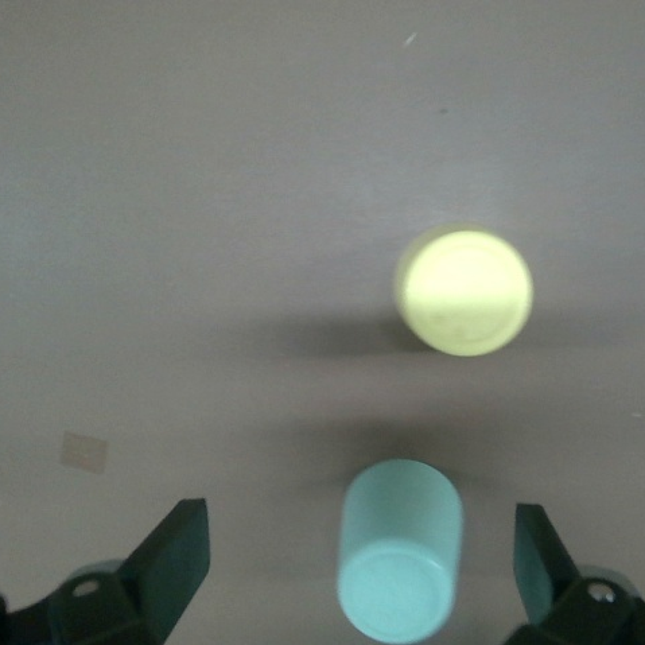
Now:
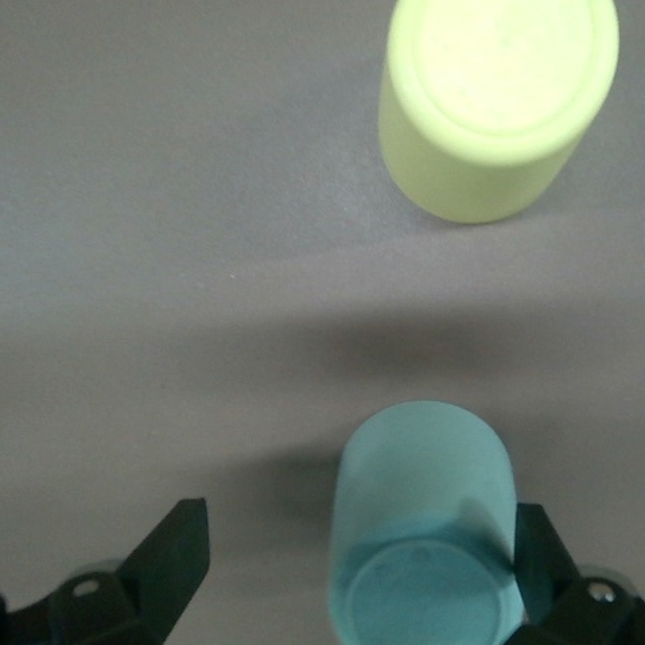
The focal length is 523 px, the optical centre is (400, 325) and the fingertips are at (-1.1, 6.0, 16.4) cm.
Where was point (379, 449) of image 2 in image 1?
[373, 488]
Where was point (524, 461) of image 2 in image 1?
[471, 507]
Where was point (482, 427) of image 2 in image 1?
[444, 482]
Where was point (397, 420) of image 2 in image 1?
[387, 471]
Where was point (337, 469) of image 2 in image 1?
[344, 499]
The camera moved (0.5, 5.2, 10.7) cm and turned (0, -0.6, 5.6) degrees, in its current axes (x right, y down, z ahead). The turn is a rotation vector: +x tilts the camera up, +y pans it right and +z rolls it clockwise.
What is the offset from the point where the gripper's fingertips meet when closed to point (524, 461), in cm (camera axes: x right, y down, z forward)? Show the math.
Same point in image 1: (471, 507)
Lens distortion: small
Corrected for the turn = (471, 507) rotated by (0, 0.6, -5.6) degrees = (494, 499)
Disparity in y = 499 − 461 = 38 px
Pixels from centre = 499 − 325 = 174 px
Depth = (focal length × move down − pixels from centre × move ahead) / disparity = (523 × 5.2 − 174 × 10.7) / 38 = (2719.6 − 1861.8) / 38 = 857.8 / 38 = 22.6 cm
Right of the camera = (x − centre x) × depth / focal length = (524 − 400) × 22.6 / 523 = 5.4 cm
Down from the camera = (y − centre y) × depth / focal length = (461 − 325) × 22.6 / 523 = 5.9 cm
Offset = (right, down, depth) − fingertips = (5.4, 5.9, 22.6) − (-1.1, 6.0, 16.4) = (6.5, -0.1, 6.2) cm
If I closed now, would that point be between the fingertips? no
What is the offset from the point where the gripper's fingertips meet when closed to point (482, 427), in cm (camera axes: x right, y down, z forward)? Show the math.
Same point in image 1: (444, 482)
Lens distortion: small
Corrected for the turn = (444, 482) rotated by (0, 0.6, -5.6) degrees = (465, 477)
Disparity in y = 477 − 427 = 50 px
Pixels from centre = 477 − 325 = 152 px
Depth = (focal length × move down − pixels from centre × move ahead) / disparity = (523 × 5.2 − 152 × 10.7) / 50 = (2719.6 − 1626.4) / 50 = 1093.2 / 50 = 21.9 cm
Right of the camera = (x − centre x) × depth / focal length = (482 − 400) × 21.9 / 523 = 3.4 cm
Down from the camera = (y − centre y) × depth / focal length = (427 − 325) × 21.9 / 523 = 4.3 cm
Offset = (right, down, depth) − fingertips = (3.4, 4.3, 21.9) − (-1.1, 6.0, 16.4) = (4.5, -1.7, 5.5) cm
If I closed now, would that point be between the fingertips? no
